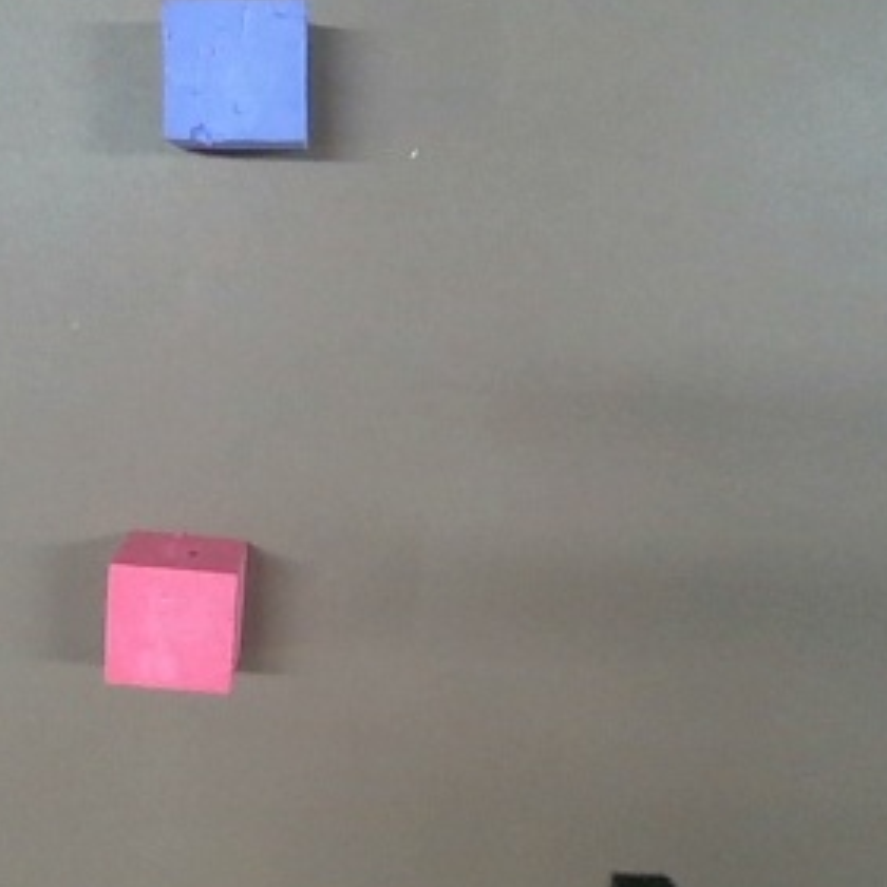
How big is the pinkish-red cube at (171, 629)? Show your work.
Actual size ≈ 7.3 cm
Edges: (166, 689), (181, 538)
Apparent size = √((181 − 166)² + (689 − 538)²) = 152 px
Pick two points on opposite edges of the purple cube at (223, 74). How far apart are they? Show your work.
Actual size ≈ 6.0 cm
Edges: (166, 74), (305, 74)
Apparent size = 305 − 166 = 139 px
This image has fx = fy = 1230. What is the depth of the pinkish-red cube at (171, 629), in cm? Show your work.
Depth = focal length × actual size ÷ apparent size = 1230 × 7.3 ÷ 152 = 59.1 cm
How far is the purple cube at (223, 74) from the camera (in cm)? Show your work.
Depth = focal length × actual size ÷ apparent size = 1230 × 6.0 ÷ 139 = 53.1 cm
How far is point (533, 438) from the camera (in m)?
0.61
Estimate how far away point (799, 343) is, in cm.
60.3
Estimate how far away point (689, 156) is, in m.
0.59
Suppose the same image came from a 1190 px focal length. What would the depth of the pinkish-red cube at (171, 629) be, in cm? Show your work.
Depth = focal length × actual size ÷ apparent size = 1190 × 7.3 ÷ 152 = 57.2 cm
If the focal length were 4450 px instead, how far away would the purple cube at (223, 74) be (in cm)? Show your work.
Depth = focal length × actual size ÷ apparent size = 4450 × 6.0 ÷ 139 = 192.1 cm
